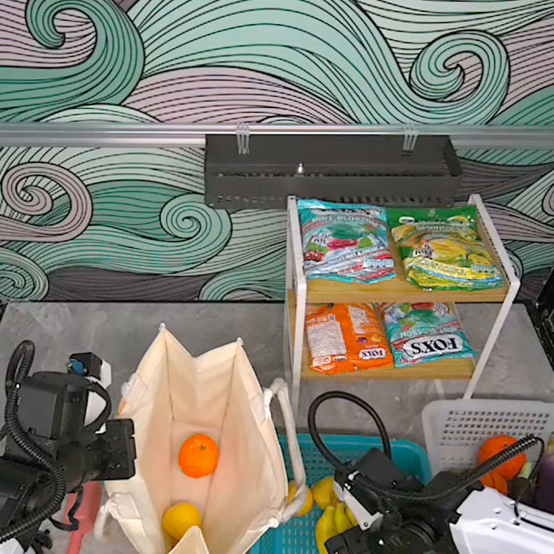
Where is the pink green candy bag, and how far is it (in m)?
(351, 242), 0.796 m
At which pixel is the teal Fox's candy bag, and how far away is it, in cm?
(409, 323), 94.7 cm
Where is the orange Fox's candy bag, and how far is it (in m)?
(343, 337), 0.935 m
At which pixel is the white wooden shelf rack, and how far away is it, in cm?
(372, 292), 78.9 cm
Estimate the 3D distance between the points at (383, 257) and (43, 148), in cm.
62.0
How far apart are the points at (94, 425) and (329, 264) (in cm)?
37.3
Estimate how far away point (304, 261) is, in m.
0.79
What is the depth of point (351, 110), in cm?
95.7
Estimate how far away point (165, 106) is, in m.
0.95
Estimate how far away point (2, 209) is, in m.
1.10
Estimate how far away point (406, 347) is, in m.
0.93
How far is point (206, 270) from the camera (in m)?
1.20
